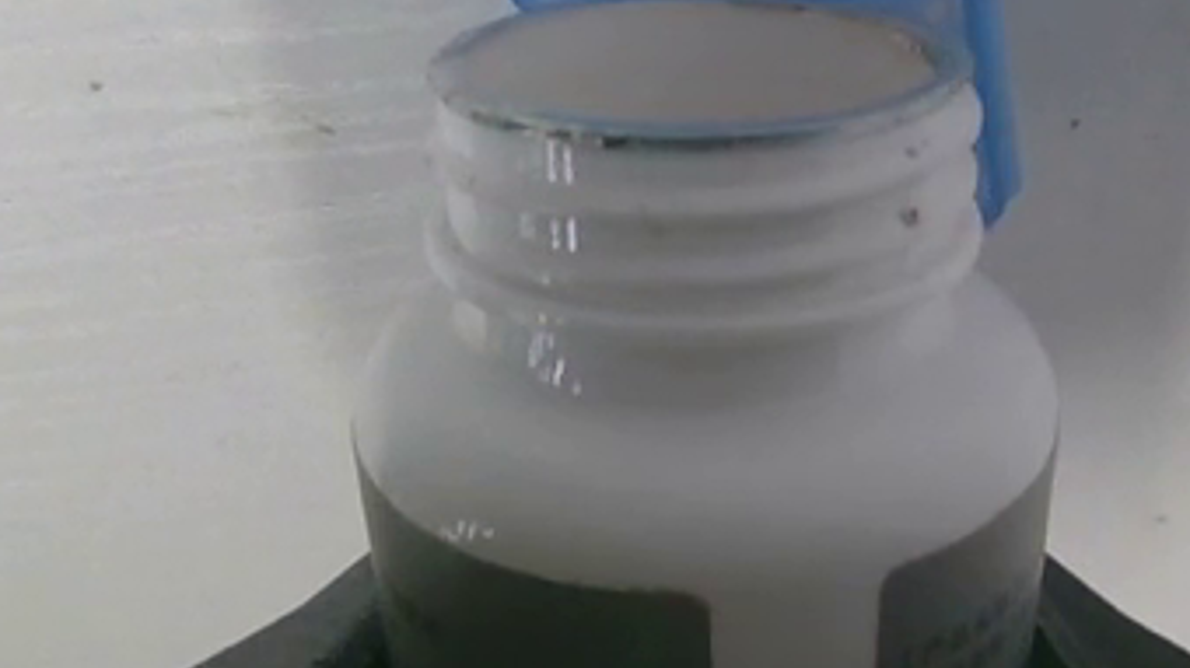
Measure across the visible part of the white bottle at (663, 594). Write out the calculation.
Actual size ≈ 4.5 cm
Endpoints: (386, 594), (1034, 594)
Size in pixels = 1034 − 386 = 648 px
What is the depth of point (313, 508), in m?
0.181
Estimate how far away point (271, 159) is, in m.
0.148
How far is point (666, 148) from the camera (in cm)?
7.6
